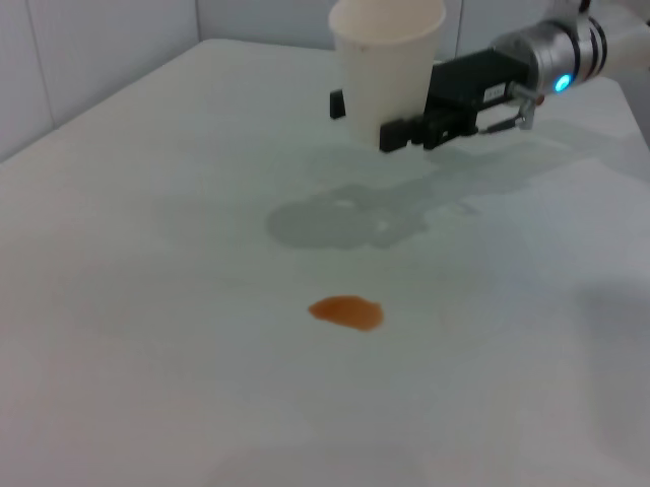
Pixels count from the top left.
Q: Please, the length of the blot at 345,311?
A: Roughly 4.5 cm.
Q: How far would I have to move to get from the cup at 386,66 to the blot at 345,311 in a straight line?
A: About 15.4 cm, straight-line.
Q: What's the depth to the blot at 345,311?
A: It's about 40.0 cm away.
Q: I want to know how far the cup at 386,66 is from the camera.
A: Depth: 36.7 cm.
